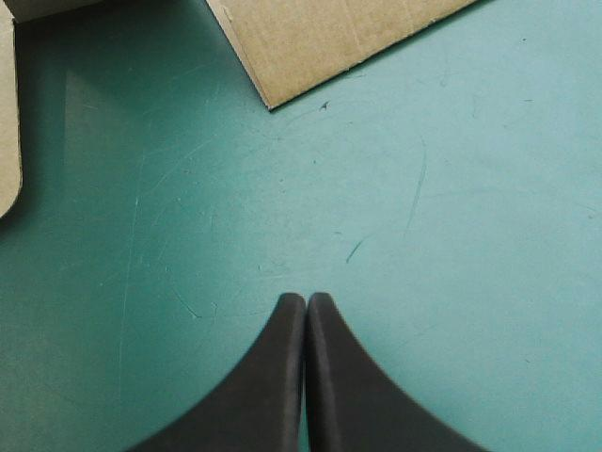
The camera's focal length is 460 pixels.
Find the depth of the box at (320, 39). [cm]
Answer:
around 23.9 cm
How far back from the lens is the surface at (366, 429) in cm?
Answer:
around 6.4 cm
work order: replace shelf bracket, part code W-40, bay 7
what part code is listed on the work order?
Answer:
W-40
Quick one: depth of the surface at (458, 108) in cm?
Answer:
around 23.6 cm
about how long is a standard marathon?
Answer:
a marathon is about 42.2 kilometers, or roughly 26.2 miles.
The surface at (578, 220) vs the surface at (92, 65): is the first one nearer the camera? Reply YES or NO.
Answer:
YES
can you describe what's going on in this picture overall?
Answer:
a dark two-fingered gripper points up from the bottom edge over a scuffed green surface. pieces of brown cardboard, possibly parts of a box, show at the top and along the left edge. nothing is being held right now.
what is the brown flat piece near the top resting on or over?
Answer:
the green surface
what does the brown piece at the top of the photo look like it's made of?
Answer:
cardboard
